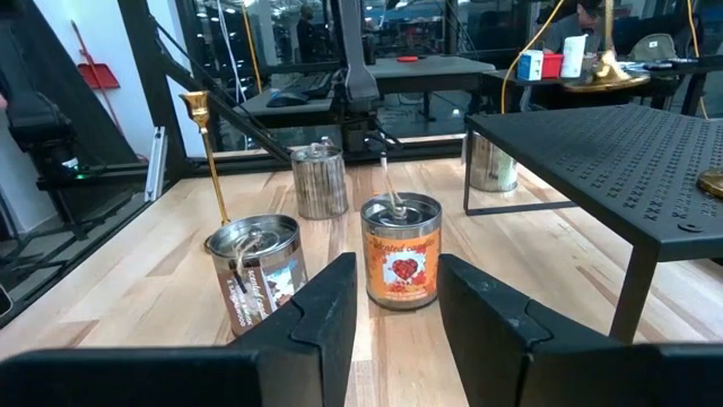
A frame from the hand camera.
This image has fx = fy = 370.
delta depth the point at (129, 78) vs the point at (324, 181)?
265.4 cm.
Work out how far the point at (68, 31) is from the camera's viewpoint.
300.7 cm.
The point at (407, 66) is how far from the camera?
122.4 cm.
